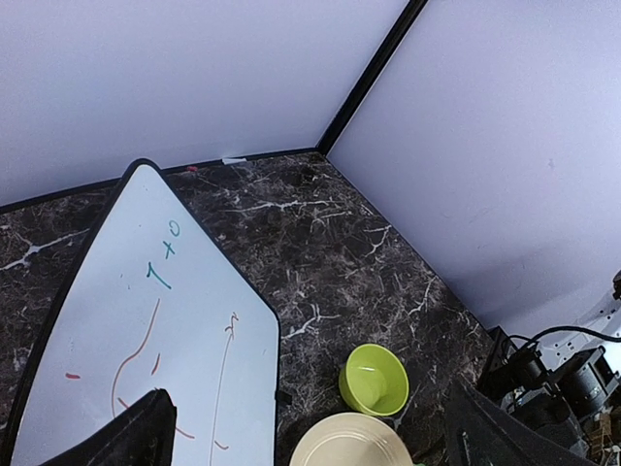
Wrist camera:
Measured along the approach axis, the fingertips are short of the whiteboard at (158,311) by 0.130 m.
The off-center distance of the whiteboard at (158,311) from the gripper centerline is 0.114 m left.
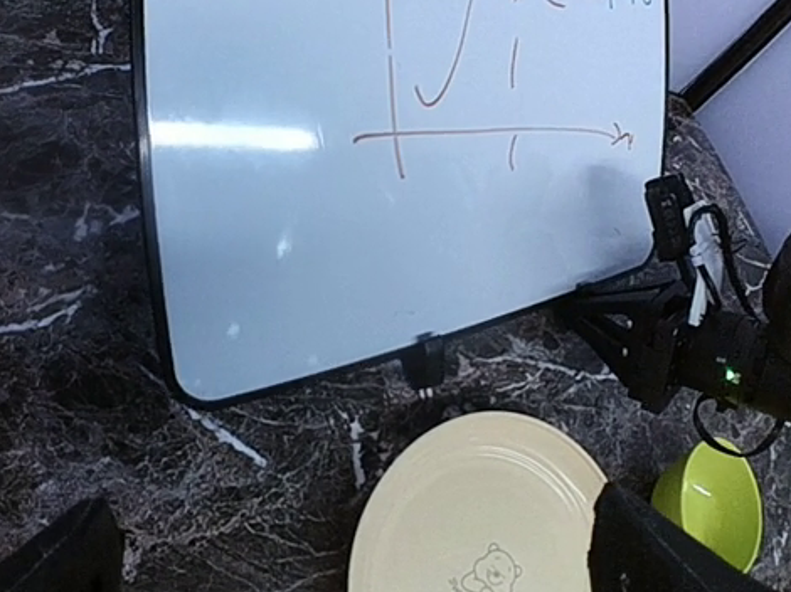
Measured along the approach axis, the fingertips are short of the whiteboard at (399,36) by 0.237 m.
The off-center distance of the whiteboard at (399,36) from the gripper centerline is 0.026 m right.
